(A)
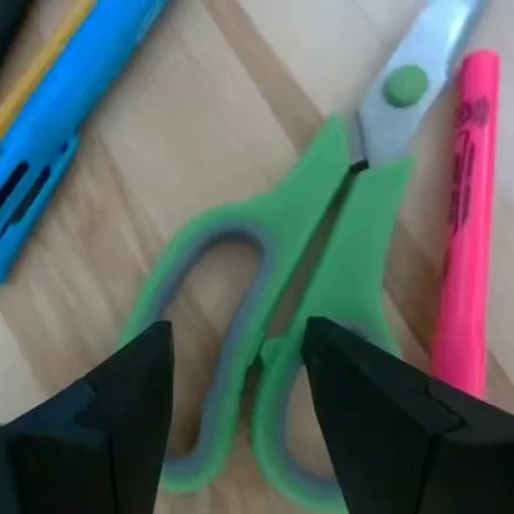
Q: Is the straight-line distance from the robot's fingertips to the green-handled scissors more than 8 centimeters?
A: no
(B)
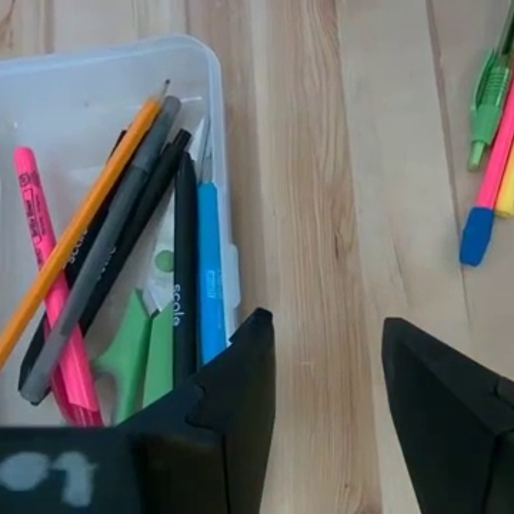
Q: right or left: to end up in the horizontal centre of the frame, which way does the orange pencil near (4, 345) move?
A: right
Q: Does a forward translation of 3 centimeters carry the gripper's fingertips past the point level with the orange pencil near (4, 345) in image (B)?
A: no
